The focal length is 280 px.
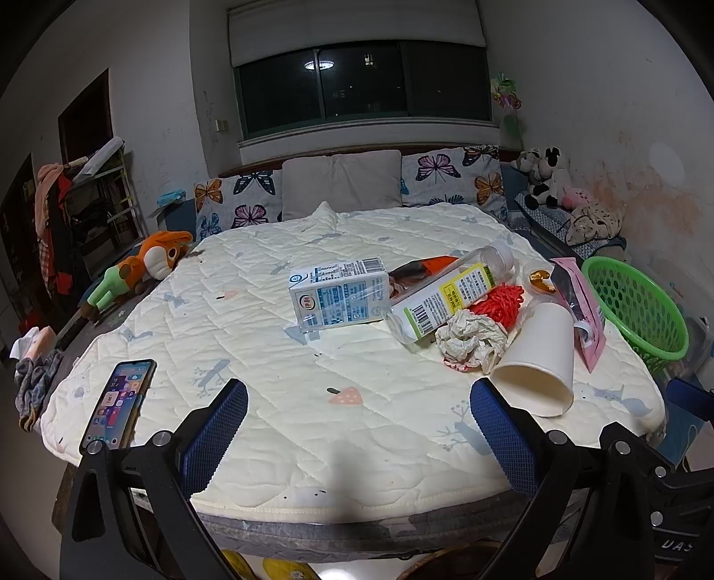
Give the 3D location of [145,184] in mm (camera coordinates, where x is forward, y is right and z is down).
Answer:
(1367, -1476, -834)

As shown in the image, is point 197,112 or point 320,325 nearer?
point 320,325

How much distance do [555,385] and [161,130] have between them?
6.901 feet

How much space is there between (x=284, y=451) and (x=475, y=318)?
0.20 metres

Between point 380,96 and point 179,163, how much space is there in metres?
1.55

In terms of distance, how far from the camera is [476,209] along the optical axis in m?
0.65

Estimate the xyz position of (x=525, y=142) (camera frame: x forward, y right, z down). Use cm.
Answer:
(134.7, 113.1, -107.4)

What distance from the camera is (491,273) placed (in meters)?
0.27

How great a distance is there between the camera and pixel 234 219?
1234 mm

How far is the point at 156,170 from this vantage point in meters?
1.32

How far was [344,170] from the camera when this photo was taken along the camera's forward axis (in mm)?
1190

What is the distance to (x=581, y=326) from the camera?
0.20 metres

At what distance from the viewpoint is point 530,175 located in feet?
3.88

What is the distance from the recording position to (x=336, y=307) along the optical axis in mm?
303

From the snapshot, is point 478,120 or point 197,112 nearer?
point 197,112

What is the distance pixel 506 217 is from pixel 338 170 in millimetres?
884

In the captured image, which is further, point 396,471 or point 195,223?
point 195,223

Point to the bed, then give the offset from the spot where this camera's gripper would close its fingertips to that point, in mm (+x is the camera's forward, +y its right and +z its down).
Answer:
(277,428), offset (85, -68, 75)

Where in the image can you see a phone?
(118, 406)
